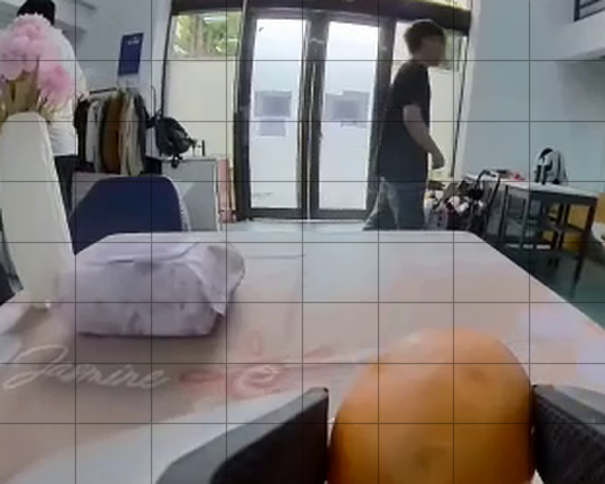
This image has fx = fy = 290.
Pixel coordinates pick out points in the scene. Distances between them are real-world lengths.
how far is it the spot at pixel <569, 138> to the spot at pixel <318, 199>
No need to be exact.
Somewhere around 3.2 m.

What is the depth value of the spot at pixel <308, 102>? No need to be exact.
About 3.1 m from the camera.

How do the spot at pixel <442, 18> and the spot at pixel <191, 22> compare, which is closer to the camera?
Pretty sure it's the spot at pixel <442, 18>.

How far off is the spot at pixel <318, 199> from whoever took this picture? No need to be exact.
3.5 m from the camera.

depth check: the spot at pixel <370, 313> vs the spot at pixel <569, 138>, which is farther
It would be the spot at pixel <569, 138>.

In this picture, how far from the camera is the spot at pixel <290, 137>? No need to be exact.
I'd say 3.3 m.

